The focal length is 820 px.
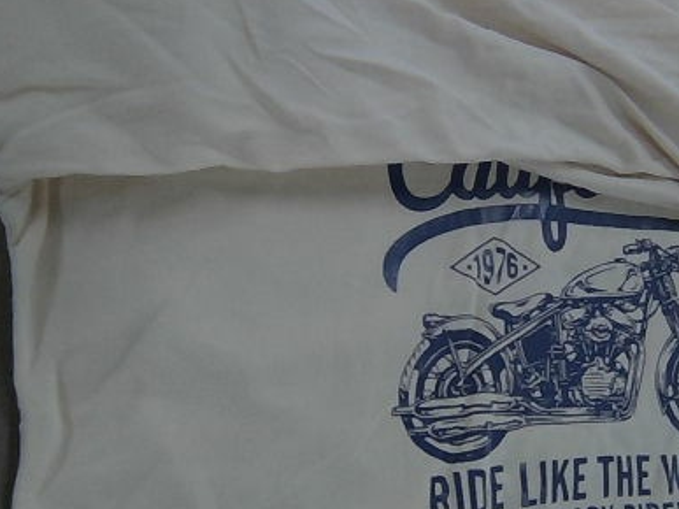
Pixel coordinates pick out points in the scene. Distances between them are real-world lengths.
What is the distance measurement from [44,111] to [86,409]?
9.1 cm

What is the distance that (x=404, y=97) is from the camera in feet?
0.99

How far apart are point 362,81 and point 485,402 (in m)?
0.13

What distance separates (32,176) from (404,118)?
5.00 inches

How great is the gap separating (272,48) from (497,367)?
5.61 inches

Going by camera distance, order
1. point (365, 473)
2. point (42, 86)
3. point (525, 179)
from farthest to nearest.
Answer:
point (525, 179) → point (365, 473) → point (42, 86)

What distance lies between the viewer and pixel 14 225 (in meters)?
0.26

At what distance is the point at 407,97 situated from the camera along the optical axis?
11.86 inches

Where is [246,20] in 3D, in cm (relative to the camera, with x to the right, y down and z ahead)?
(-3.1, -7.9, 28.5)

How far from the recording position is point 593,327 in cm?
32.9

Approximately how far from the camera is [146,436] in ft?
0.85

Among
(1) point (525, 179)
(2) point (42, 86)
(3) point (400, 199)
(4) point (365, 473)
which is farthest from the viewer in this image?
(1) point (525, 179)

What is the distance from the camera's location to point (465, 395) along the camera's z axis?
0.991 ft

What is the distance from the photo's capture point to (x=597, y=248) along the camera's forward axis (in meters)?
0.34

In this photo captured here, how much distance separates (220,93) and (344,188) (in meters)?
0.05

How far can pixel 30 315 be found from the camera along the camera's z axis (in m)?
0.25

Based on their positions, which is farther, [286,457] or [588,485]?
[588,485]

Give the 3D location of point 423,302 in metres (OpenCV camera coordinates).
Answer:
(0.031, 0.018, 0.301)

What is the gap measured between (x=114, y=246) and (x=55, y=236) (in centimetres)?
1.8

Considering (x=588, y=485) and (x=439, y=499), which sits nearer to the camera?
(x=439, y=499)

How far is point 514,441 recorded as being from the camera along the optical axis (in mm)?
306

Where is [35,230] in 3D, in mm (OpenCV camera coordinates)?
(-92, -7, 258)

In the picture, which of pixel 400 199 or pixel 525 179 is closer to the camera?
pixel 400 199
